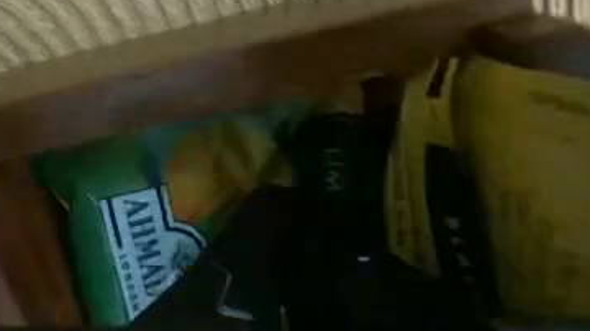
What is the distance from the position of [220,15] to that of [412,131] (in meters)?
0.051

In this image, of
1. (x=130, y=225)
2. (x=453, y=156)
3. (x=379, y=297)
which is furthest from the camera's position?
(x=130, y=225)

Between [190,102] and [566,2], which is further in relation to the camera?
[566,2]

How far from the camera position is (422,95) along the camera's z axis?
0.286 feet

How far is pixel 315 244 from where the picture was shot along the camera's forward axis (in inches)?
3.20

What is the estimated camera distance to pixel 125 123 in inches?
3.18

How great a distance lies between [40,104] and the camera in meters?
0.079

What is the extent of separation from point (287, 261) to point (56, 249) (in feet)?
0.192

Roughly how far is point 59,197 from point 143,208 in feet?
0.058

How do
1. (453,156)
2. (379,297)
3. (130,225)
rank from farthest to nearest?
1. (130,225)
2. (453,156)
3. (379,297)

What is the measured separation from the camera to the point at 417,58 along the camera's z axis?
84 millimetres

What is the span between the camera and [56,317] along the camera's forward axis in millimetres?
124

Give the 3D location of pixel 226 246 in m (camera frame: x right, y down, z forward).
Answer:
(-0.010, 0.012, 0.078)

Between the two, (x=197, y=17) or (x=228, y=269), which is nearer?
(x=228, y=269)

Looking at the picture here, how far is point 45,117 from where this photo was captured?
0.079 m

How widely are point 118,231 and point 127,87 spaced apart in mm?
41

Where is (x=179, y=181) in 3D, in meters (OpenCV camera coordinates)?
(-0.023, 0.003, 0.106)

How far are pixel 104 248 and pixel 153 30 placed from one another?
49mm

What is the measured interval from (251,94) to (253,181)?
0.030m

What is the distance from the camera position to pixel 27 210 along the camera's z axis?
0.109 meters

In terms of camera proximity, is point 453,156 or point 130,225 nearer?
point 453,156

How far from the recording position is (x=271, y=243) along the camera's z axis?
81 millimetres

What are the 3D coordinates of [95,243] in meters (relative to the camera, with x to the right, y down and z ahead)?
(-0.042, 0.017, 0.112)
